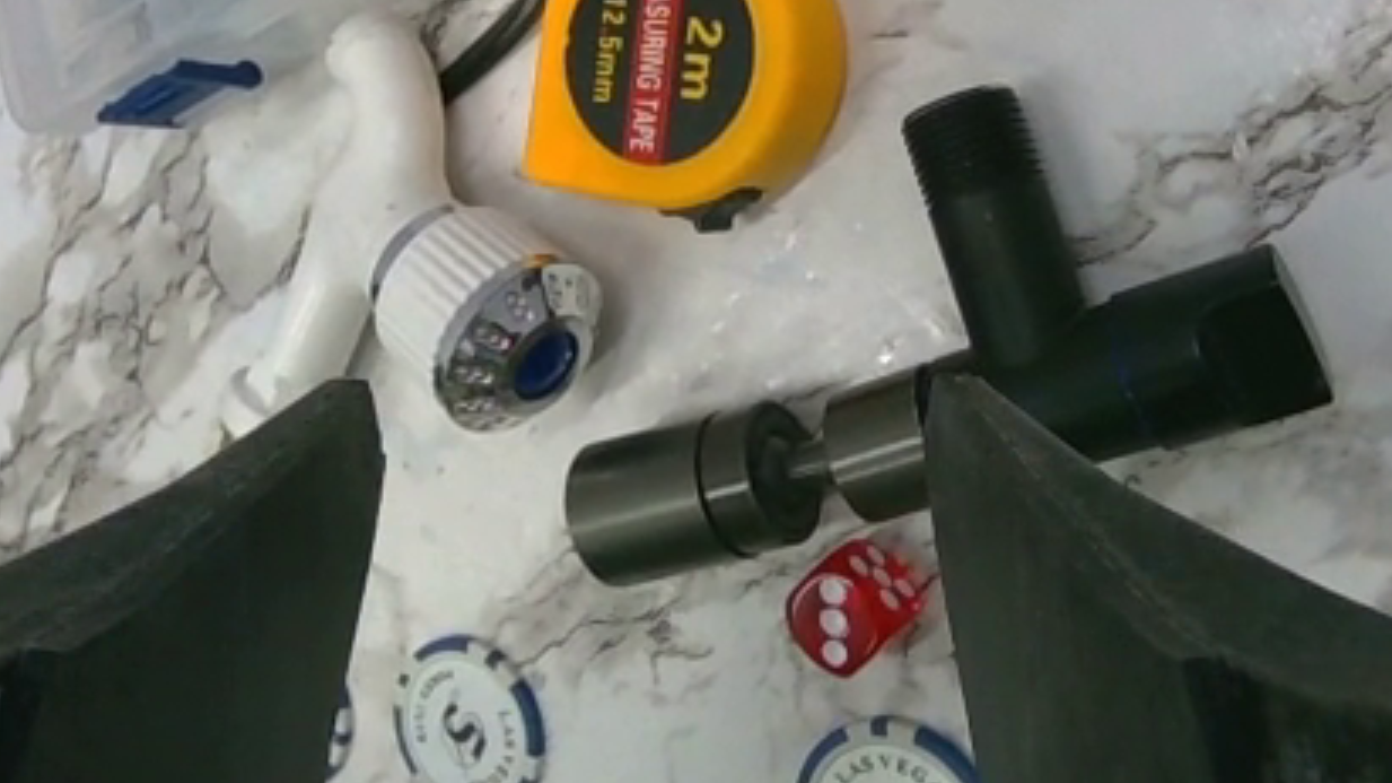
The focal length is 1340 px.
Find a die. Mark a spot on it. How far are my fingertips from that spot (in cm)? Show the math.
Where the fingertips would meet: at (652, 410), depth ≈ 14.9 cm
Die: at (858, 598), depth ≈ 22.9 cm
Forward = object depth - fingertip depth = 22.9 - 14.9 = 8.0 cm
Right of the fingertips ≈ 3.2 cm
Down from the fingertips ≈ 4.3 cm
Total distance = √(forward² + right² + down²) = √(8.0² + 3.2² + 4.3²) = 9.6 cm
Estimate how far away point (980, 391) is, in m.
0.137
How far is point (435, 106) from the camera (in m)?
0.278
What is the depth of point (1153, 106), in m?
0.218
